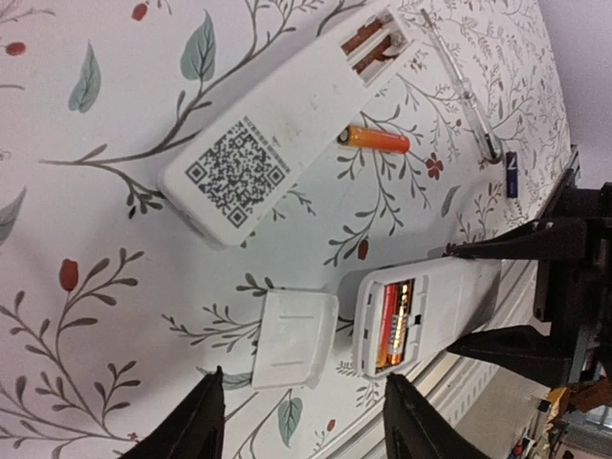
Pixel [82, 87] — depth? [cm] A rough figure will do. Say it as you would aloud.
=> Nine centimetres
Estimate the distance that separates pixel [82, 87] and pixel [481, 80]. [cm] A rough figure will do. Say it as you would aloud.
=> Twenty-eight centimetres
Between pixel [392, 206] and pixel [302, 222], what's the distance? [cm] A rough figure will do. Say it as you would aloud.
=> Six centimetres
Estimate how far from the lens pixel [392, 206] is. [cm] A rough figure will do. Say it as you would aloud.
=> Seventeen centimetres
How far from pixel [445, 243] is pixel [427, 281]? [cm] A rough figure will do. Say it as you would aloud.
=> Seven centimetres
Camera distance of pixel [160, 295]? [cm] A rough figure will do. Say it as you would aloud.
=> Eleven centimetres
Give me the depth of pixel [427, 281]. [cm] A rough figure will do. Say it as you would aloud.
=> Fifteen centimetres
